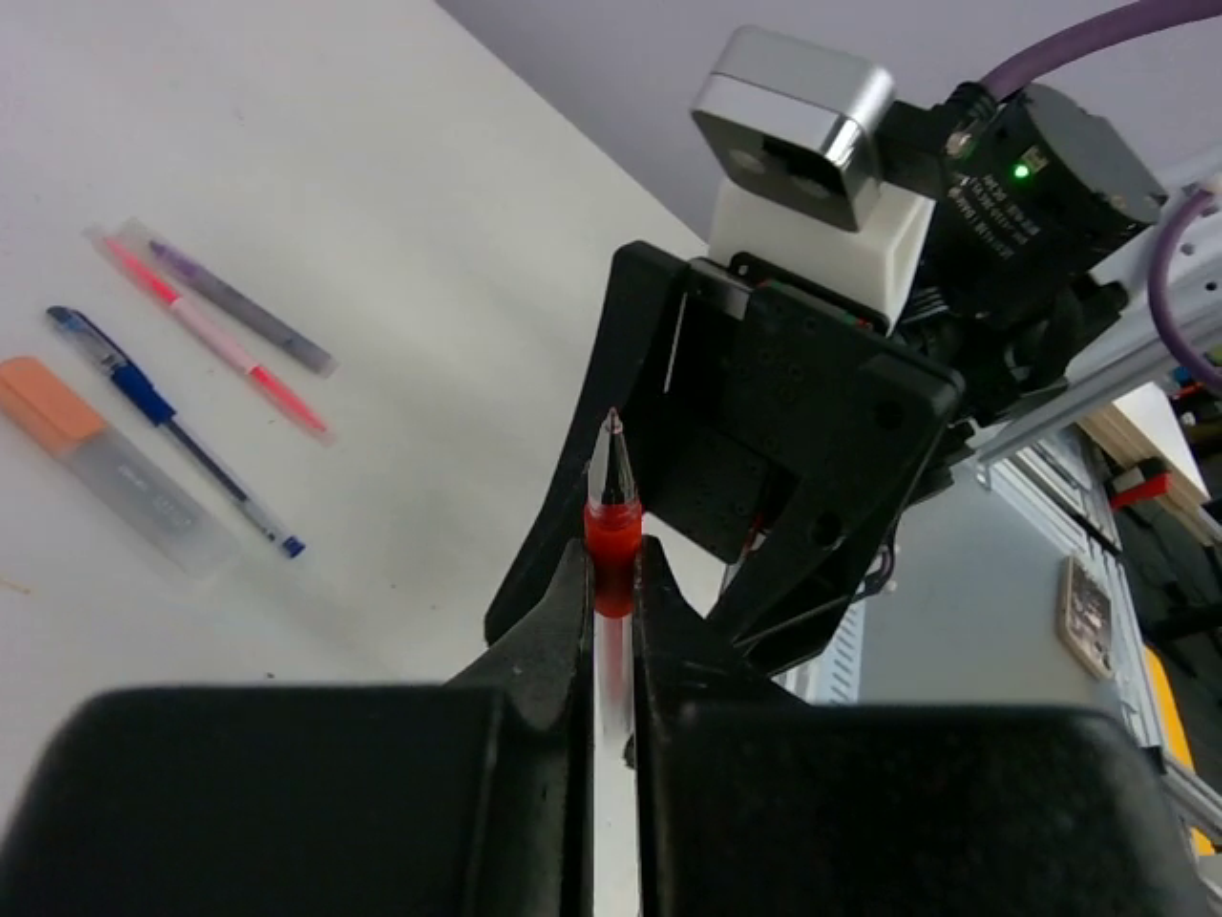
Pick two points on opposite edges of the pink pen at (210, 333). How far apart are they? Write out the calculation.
Actual span: about 14.1 cm
Endpoints: (102, 238), (323, 433)
Span in pixels = sqrt((323 - 102)^2 + (433 - 238)^2) = 295 px
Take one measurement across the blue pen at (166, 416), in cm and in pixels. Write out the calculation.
Actual span: about 15.2 cm
Endpoints: (56, 306), (300, 550)
Span in pixels = sqrt((300 - 56)^2 + (550 - 306)^2) = 345 px
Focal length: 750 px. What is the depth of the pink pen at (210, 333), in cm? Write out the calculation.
Distance = focal length * actual span / span in pixels = 750 * 14.1 / 295 = 35.8 cm
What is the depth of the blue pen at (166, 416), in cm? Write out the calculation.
Distance = focal length * actual span / span in pixels = 750 * 15.2 / 345 = 33.0 cm
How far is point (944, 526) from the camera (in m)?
0.739
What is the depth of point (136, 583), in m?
0.300
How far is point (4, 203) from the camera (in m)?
0.344
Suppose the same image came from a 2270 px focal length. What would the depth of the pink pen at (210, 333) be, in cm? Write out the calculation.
Distance = focal length * actual span / span in pixels = 2270 * 14.1 / 295 = 108.5 cm
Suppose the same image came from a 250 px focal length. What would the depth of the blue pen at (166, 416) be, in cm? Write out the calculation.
Distance = focal length * actual span / span in pixels = 250 * 15.2 / 345 = 11.0 cm
